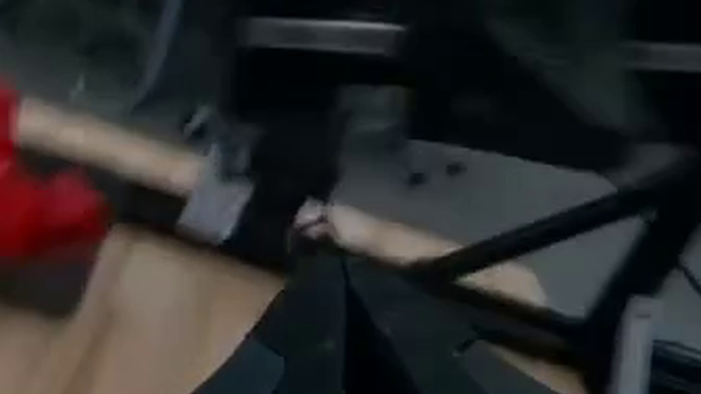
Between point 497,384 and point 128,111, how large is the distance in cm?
258.0

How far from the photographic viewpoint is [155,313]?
1.844 ft

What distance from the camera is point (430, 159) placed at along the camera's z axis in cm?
324.3

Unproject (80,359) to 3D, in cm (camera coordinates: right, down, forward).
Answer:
(-20.1, 12.1, 48.9)

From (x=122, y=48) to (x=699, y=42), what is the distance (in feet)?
9.885

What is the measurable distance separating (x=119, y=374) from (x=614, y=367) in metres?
0.484

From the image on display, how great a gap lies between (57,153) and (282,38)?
1.801 feet

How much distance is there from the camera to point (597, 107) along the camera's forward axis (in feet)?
0.579

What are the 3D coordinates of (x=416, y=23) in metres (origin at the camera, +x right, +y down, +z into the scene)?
(0.020, -0.054, 0.211)

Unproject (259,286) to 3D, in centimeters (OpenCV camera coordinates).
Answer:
(-8.9, 8.6, 64.9)

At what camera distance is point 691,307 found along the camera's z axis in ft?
9.687

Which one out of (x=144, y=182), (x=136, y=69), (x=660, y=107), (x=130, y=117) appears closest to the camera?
(x=660, y=107)

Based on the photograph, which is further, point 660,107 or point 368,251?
point 368,251

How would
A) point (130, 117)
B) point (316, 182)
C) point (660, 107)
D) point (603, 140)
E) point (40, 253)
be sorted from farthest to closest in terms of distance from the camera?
point (130, 117)
point (316, 182)
point (40, 253)
point (660, 107)
point (603, 140)

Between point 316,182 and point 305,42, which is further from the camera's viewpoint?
point 316,182

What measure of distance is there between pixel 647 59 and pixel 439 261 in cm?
47.0

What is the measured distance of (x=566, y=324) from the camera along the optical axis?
0.774 meters

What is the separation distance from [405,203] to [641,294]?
204.5 cm

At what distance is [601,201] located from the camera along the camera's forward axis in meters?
0.674

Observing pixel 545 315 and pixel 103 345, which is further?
pixel 545 315

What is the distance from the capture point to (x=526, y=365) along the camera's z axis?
2.339 feet

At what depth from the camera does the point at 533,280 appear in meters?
0.871

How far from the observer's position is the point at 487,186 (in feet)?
10.446
